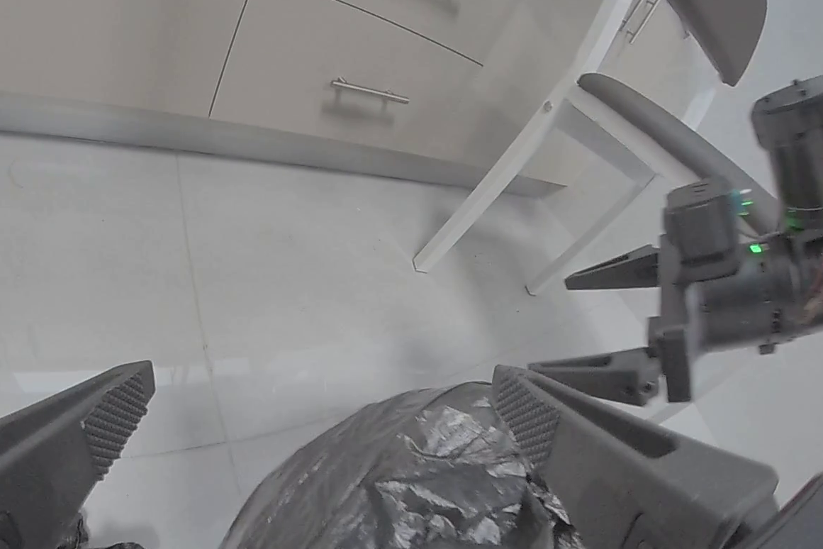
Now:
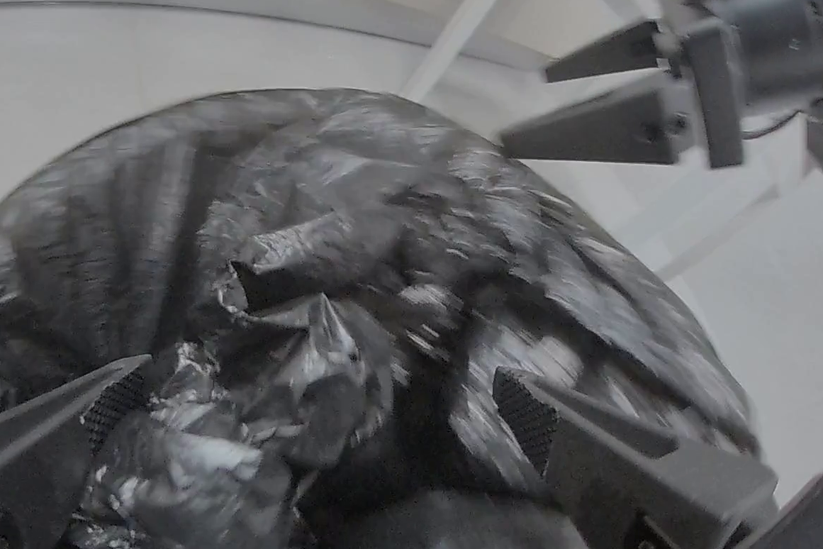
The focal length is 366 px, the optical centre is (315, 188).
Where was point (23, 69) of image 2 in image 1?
[76, 218]
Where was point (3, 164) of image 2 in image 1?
[61, 324]
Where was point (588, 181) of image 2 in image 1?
[599, 314]
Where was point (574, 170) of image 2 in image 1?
[584, 303]
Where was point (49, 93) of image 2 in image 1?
[102, 250]
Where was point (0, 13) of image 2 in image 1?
[52, 148]
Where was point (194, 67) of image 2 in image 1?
[236, 226]
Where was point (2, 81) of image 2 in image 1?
[56, 229]
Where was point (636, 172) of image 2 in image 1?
[645, 295]
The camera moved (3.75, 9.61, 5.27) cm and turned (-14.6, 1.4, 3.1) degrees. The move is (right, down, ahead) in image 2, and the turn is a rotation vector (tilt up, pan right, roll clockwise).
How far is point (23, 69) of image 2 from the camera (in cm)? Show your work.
Same point in image 1: (76, 218)
Lens distortion: too large to triangulate
Depth by eye: about 37.0 cm
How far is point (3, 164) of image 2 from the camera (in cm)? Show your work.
Same point in image 1: (61, 324)
Lens distortion: too large to triangulate
Depth by eye: about 29.6 cm
